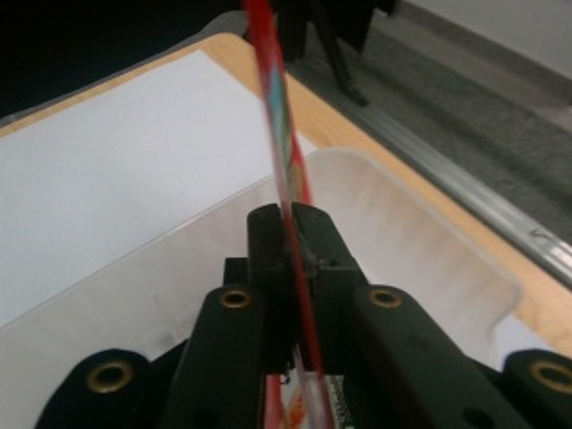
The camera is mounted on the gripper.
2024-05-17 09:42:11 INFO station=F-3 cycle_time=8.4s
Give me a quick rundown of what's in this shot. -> A black gripper is holding a thin, red-edged item that looks like a packet or card seen edge-on, above a translucent plastic bin. The bin sits on a light wood table with a large white sheet on it. Grey flooring and some dark furniture are visible in the background.
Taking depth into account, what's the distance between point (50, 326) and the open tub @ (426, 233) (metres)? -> 0.202 m
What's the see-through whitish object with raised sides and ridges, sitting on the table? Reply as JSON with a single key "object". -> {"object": "plastic bin"}
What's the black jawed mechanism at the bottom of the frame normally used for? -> It's used to grasp and hold objects so they can be picked up and moved.
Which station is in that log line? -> Station F-3
